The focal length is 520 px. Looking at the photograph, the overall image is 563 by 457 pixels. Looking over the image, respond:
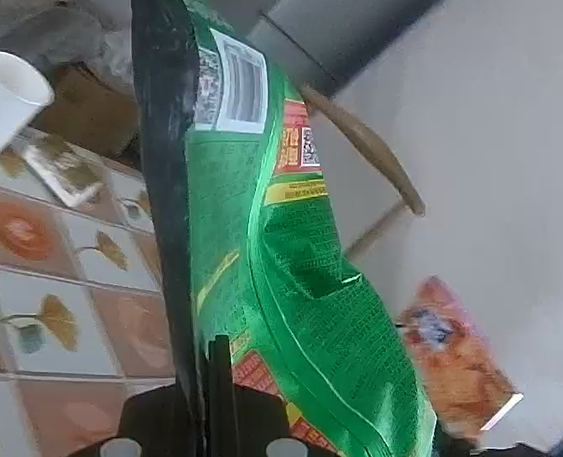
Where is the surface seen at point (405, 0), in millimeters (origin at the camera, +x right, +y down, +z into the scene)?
(533, -923, 1933)

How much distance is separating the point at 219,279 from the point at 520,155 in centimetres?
157.0

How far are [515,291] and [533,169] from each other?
375 millimetres

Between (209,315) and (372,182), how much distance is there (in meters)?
1.65

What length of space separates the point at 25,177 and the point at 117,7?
1.88m

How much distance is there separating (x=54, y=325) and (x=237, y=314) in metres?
0.28

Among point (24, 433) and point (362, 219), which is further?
point (362, 219)

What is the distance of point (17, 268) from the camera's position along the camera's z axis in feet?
1.18

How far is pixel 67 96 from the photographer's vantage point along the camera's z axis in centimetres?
140.9

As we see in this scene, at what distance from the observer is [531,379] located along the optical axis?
48.60 inches

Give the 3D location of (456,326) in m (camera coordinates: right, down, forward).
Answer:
(0.153, 0.083, 0.422)

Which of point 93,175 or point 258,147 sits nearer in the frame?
point 258,147

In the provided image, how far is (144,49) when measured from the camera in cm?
10.5

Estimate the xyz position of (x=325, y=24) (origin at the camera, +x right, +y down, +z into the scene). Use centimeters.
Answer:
(18.6, -77.2, 186.1)

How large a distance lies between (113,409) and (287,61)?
1.76 m

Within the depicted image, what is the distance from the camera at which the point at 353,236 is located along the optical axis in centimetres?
167.0

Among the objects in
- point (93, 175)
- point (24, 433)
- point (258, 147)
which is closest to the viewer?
point (258, 147)

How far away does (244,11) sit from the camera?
1.82 meters

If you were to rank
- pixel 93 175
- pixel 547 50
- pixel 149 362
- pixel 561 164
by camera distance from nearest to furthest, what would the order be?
pixel 149 362, pixel 93 175, pixel 561 164, pixel 547 50

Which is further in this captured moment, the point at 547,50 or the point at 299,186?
the point at 547,50

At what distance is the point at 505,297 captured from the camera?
1.35m

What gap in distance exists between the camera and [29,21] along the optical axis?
4.182ft

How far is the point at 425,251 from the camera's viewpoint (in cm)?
152.4
